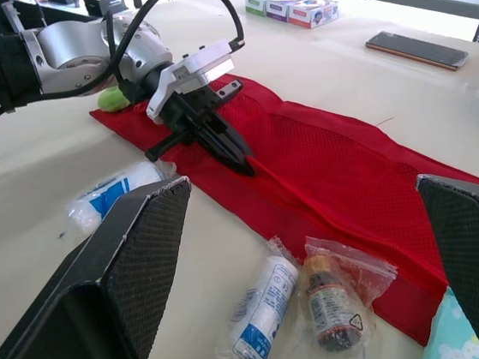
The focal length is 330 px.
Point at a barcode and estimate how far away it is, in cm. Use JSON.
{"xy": [241, 309], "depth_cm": 22.3}
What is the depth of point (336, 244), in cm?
26.1
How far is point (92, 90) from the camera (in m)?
0.330
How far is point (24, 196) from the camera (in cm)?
32.1
